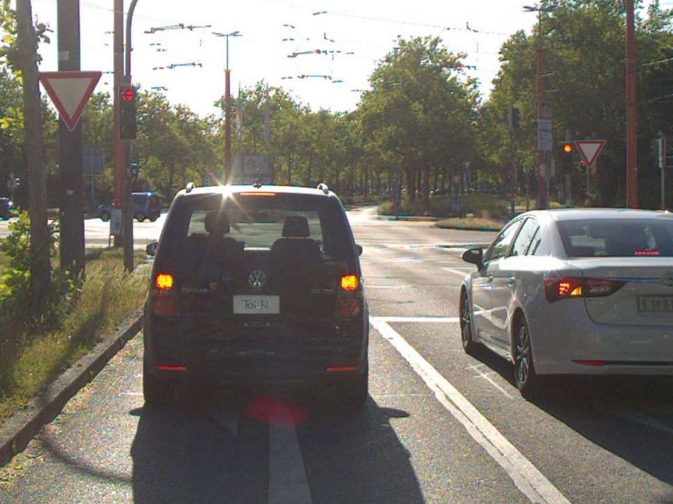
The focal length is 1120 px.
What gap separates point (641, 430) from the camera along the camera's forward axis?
7865 millimetres

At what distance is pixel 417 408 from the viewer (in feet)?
27.7

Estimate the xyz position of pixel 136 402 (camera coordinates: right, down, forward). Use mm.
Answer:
(-1509, 1086, 8410)

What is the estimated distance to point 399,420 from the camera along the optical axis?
8.05m

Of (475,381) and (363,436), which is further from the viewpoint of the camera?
(475,381)

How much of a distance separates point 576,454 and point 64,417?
3471 mm

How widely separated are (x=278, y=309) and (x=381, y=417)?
104 cm

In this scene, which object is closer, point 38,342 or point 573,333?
point 573,333

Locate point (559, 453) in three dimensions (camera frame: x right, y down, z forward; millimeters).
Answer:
(1379, 1192, 7103)

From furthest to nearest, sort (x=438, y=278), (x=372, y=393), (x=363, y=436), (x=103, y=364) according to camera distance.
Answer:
(x=438, y=278)
(x=103, y=364)
(x=372, y=393)
(x=363, y=436)

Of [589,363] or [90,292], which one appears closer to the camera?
[589,363]

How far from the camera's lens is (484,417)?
8.17 metres

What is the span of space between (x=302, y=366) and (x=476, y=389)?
1970 millimetres

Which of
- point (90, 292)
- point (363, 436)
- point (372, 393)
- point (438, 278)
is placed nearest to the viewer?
point (363, 436)

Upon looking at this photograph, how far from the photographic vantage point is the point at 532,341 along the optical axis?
919 centimetres

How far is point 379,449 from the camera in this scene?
7.02 m

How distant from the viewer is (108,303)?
43.5ft

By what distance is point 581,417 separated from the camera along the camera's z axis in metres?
8.24

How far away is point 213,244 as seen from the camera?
31.7 ft

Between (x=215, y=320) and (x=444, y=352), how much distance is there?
4131mm

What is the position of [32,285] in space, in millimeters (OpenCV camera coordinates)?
(-3420, 359, 12425)

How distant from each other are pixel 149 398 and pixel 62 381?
2.25 ft

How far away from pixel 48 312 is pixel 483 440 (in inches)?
247
